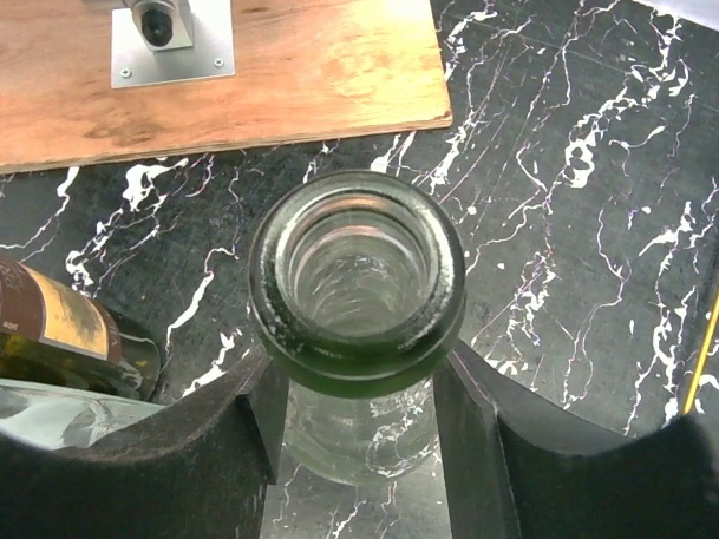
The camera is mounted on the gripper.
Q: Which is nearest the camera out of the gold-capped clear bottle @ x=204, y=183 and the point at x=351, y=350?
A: I can't spot any gold-capped clear bottle.
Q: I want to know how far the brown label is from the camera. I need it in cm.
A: 20.9 cm
